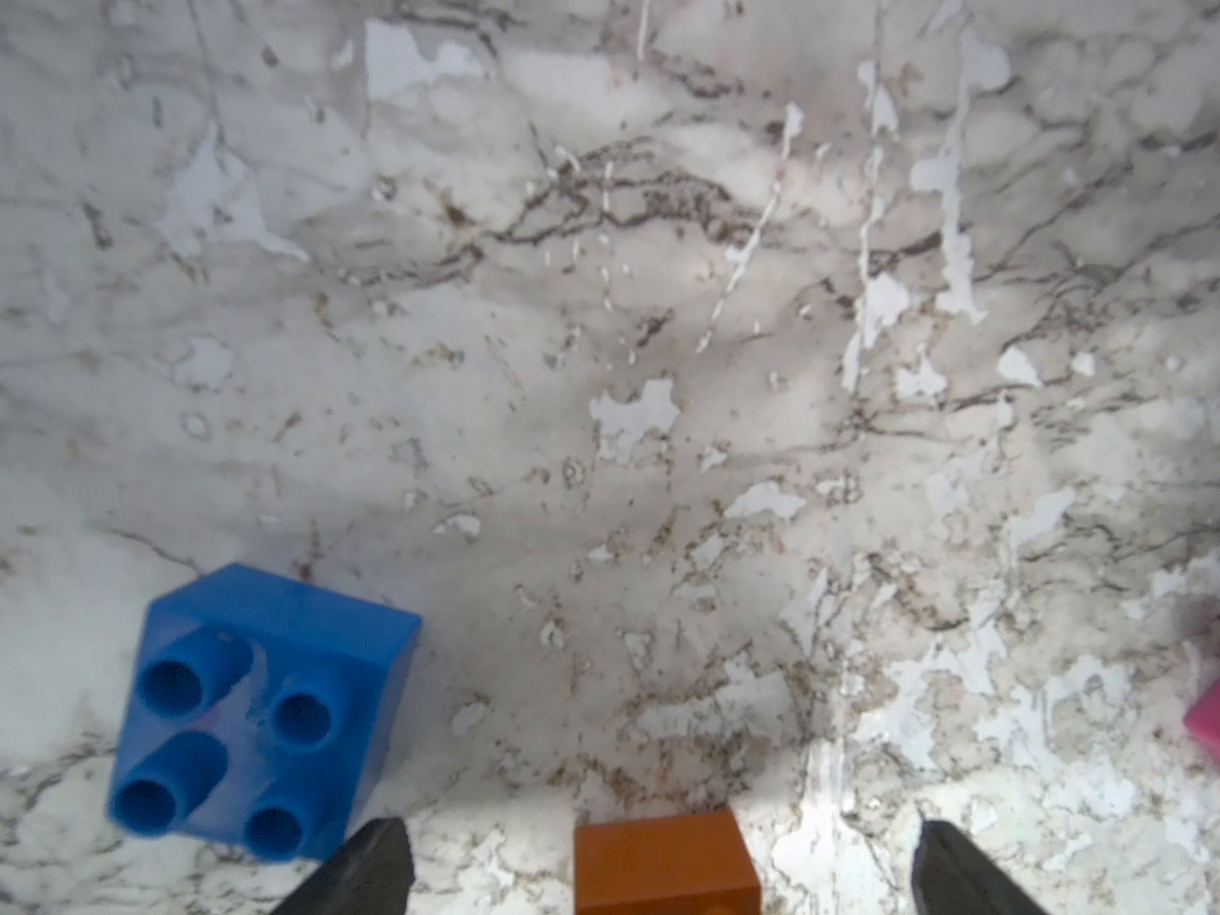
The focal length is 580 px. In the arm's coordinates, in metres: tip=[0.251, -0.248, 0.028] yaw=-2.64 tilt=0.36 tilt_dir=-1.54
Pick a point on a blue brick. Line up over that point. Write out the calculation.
Blue brick: at (272, 665)
Where the gripper would land: (634, 772)
Gap right in the image ≈ -0.055 m
Gap up in the image ≈ 0.030 m
Image right, in the arm's axes = (cos(yaw), sin(yaw)) = (cos(-2.64), sin(-2.64)) = (-0.877, -0.481)
Image up, in the arm's axes = (-sin(yaw), cos(yaw)) = (0.481, -0.877)
Move = gap right × image right + gap up × image up = -0.055 × (-0.877, -0.481) + 0.030 × (0.481, -0.877) = (0.063, 0.000) m
Target = tip + move = (0.251, -0.248) + (0.063, 0.000) = (0.314, -0.248) m
Length of the move = √(0.063² + 0.000²) = 0.063 m
Lined up before moving (within 0.02 m)? 0.063 ≥ 0.02, so no
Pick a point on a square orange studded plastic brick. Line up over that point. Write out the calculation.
Square orange studded plastic brick: at (664, 874)
Where the gripper would land: (634, 772)
Gap right in the image ≈ 0.002 m
Gap up in the image ≈ -0.007 m
Image right, in the arm's axes = (cos(yaw), sin(yaw)) = (cos(-2.64), sin(-2.64)) = (-0.877, -0.481)
Image up, in the arm's axes = (-sin(yaw), cos(yaw)) = (0.481, -0.877)
Move = gap right × image right + gap up × image up = 0.002 × (-0.877, -0.481) + (-0.007) × (0.481, -0.877) = (-0.005, 0.005) m
Target = tip + move = (0.251, -0.248) + (-0.005, 0.005) = (0.246, -0.243) m
Length of the move = √((-0.005)² + 0.005²) = 0.007 m
Lined up before moving (within 0.02 m)? 0.007 < 0.02, so yes
